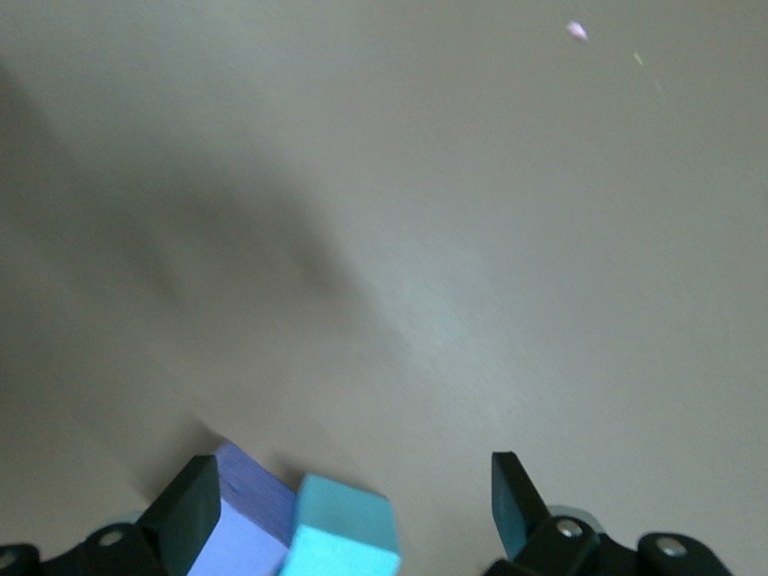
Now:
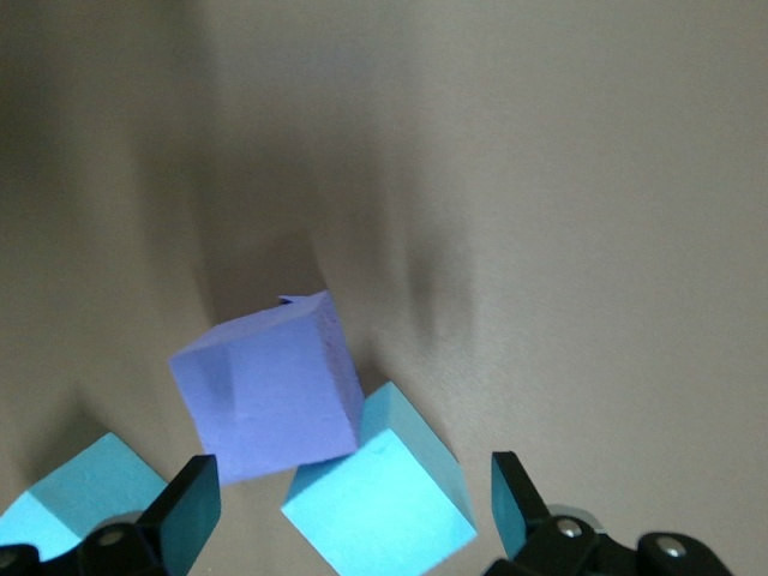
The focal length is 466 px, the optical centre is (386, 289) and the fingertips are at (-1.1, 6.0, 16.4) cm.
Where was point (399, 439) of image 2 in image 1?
[312, 528]
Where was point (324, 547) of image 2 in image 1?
out of view
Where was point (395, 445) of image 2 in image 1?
[312, 533]
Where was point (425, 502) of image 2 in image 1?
[354, 559]
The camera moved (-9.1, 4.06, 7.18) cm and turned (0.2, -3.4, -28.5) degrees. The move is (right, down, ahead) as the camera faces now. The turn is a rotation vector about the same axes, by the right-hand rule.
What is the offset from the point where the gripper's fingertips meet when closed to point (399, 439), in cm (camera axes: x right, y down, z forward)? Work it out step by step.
Same point in image 1: (312, 528)
Lens distortion: small
With the camera's turn undone = (312, 528) rotated by (-0.2, 3.4, 28.5) degrees = (235, 470)
Disparity in x = 235 - 399 = -164 px
Pixels from centre = 235 - 386 = -151 px
Depth = (focal length * move right - pixels from centre * move ahead) / disparity = (466 * (-9.1) - (-151) * 7.18) / (-164) = (-4240.6 - (-1084.18)) / (-164) = -3156.42 / (-164) = 19.2 cm
Right of the camera = (x - centre x) * depth / focal length = (399 - 386) * 19.2 / 466 = 0.5 cm
Down from the camera = (y - centre y) * depth / focal length = (439 - 289) * 19.2 / 466 = 6.2 cm
Offset = (right, down, depth) - fingertips = (0.5, 6.2, 19.2) - (-1.1, 6.0, 16.4) = (1.6, 0.2, 2.8) cm
If I closed now, would that point be between the fingertips? no
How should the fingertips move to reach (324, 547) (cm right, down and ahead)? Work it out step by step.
Same point in image 1: out of view, so can't triangulate
Depth by eye: about 19.8 cm
Right of the camera: about -2.7 cm
Down from the camera: about 11.1 cm
Offset = (right, down, depth) - fingertips = (-2.7, 11.1, 19.8) - (-1.1, 6.0, 16.4) = (-1.6, 5.1, 3.4) cm
If I closed now, would that point be between the fingertips? no
